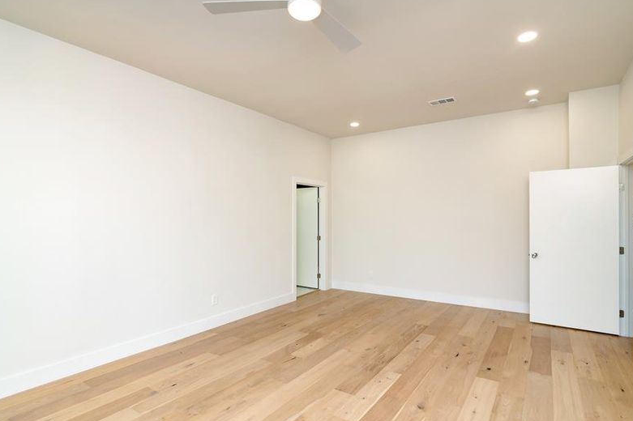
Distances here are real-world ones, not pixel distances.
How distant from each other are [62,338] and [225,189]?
2.31 metres

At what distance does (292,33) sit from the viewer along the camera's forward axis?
2.81 meters

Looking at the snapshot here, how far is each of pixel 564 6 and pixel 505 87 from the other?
5.05 feet

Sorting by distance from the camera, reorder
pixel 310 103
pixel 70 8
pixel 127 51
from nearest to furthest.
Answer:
pixel 70 8, pixel 127 51, pixel 310 103

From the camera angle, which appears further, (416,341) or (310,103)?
(310,103)

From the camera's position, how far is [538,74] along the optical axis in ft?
11.8

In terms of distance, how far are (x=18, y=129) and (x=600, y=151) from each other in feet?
19.8

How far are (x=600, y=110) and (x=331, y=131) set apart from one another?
3728 mm

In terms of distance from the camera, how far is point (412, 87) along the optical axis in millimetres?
3944

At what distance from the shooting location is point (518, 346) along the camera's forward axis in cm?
352

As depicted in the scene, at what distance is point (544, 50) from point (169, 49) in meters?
3.46

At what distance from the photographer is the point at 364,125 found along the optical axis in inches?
222

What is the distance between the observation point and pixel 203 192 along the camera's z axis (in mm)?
4123

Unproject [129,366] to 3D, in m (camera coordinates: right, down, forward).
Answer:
(-1.76, 1.47, 3.07)

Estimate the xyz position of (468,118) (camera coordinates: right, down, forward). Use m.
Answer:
(2.36, -1.42, 5.20)

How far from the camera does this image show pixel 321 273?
6.34 meters

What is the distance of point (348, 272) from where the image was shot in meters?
6.33

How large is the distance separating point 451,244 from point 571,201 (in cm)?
170

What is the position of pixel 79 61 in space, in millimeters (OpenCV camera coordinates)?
(-2160, -1354, 3052)

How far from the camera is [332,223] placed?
6522mm

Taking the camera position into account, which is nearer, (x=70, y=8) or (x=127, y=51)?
(x=70, y=8)

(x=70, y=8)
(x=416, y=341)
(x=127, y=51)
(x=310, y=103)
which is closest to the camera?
(x=70, y=8)
